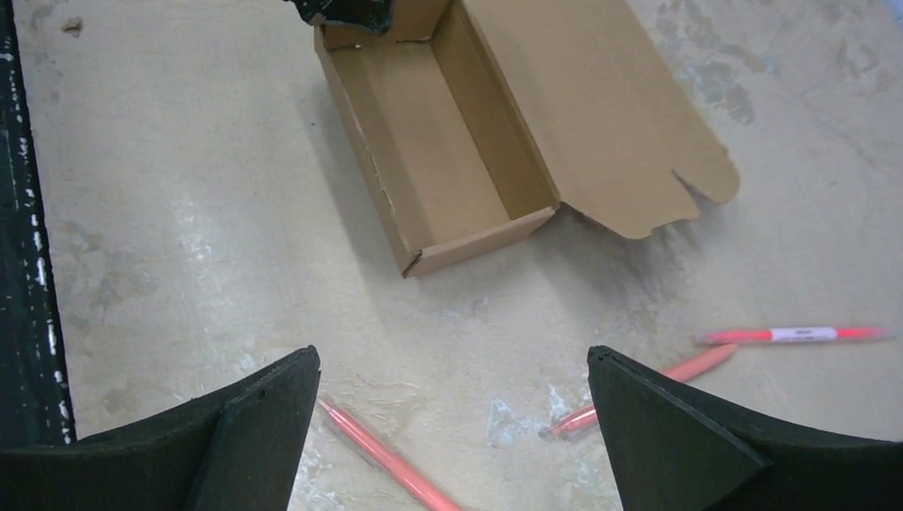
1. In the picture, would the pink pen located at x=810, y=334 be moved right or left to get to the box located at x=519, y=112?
left
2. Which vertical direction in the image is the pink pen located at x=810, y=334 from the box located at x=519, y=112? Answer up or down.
down
